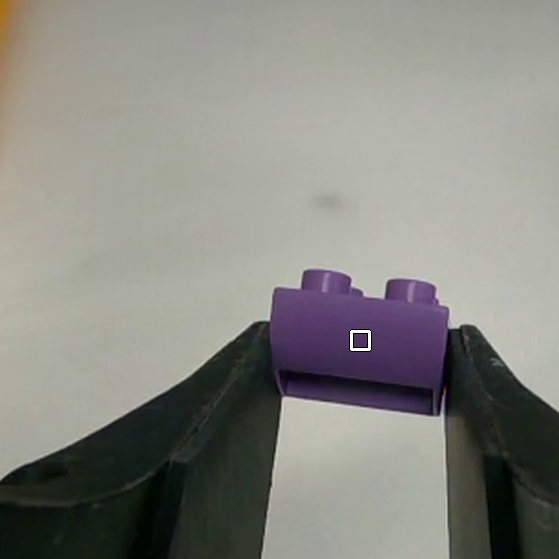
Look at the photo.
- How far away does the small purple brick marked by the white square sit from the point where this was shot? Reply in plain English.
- The small purple brick marked by the white square is at a depth of 12.4 cm.
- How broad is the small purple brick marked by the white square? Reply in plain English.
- In reality, the small purple brick marked by the white square is 3.1 cm wide.
